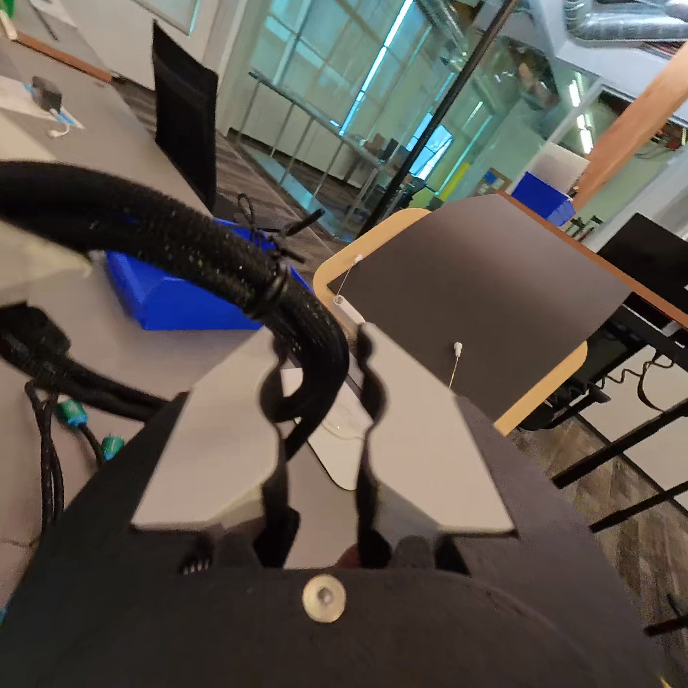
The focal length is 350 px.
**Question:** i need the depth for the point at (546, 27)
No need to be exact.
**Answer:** Roughly 10 feet

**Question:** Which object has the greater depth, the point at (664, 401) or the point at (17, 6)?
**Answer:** The point at (664, 401)

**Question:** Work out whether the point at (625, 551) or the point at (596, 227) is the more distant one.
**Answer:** The point at (596, 227)

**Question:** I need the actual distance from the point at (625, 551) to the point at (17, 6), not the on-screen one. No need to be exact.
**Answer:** Roughly 14 feet

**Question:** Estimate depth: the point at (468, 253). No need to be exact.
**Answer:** Roughly 2 feet

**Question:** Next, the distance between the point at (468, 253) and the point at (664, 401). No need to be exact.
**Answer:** Roughly 14 feet

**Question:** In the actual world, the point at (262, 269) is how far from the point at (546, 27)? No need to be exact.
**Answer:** Roughly 14 feet

